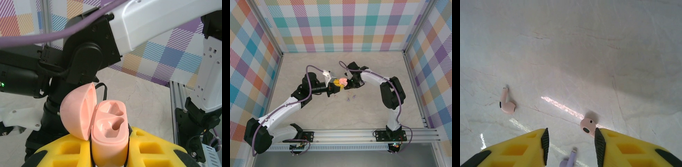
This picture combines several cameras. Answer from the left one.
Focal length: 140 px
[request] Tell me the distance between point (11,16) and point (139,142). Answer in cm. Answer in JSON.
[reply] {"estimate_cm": 73.3}
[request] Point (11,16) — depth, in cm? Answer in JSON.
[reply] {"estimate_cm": 57.2}
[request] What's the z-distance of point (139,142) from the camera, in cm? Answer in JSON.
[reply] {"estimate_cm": 6.7}
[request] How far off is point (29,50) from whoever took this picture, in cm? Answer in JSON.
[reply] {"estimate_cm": 17.4}
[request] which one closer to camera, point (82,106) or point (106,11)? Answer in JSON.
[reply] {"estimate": "point (82,106)"}
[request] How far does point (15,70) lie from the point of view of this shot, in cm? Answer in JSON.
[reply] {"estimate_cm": 16.6}
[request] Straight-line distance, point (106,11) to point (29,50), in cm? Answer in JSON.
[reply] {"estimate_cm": 10.8}
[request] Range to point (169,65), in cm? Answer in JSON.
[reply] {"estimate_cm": 68.4}
